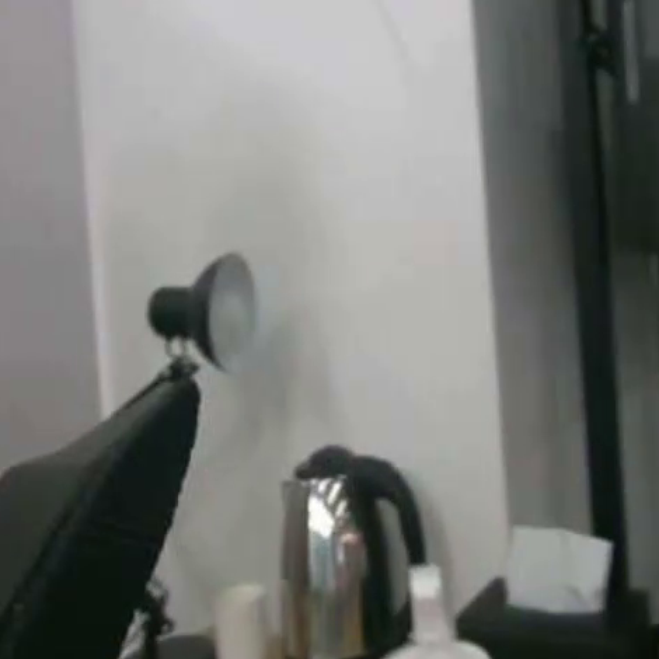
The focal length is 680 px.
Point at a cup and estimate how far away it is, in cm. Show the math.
Location: (239, 613)
Edge pixels: (215, 640), (267, 640)
Size in the image = 267 - 215 = 52 px
Physical size ~ 6.8 cm
Depth = focal length * physical size / size in the image = 680 * 6.8 / 52 = 88.9 cm
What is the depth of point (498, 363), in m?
0.881
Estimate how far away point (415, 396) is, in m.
0.943
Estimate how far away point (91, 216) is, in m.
1.321
